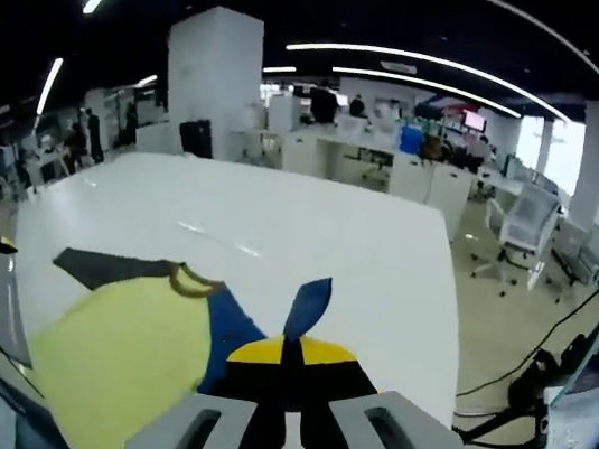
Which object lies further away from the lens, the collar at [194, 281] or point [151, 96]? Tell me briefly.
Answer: Probably point [151, 96].
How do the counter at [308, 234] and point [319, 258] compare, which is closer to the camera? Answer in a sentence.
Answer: Point [319, 258] is nearer the lens.
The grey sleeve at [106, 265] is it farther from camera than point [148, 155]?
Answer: Nope
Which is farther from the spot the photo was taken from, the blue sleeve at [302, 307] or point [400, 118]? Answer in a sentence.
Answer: That would be point [400, 118].
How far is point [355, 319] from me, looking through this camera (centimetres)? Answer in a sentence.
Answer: Its depth is about 39 centimetres.
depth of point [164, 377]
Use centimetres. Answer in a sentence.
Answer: I'd estimate 25 centimetres.
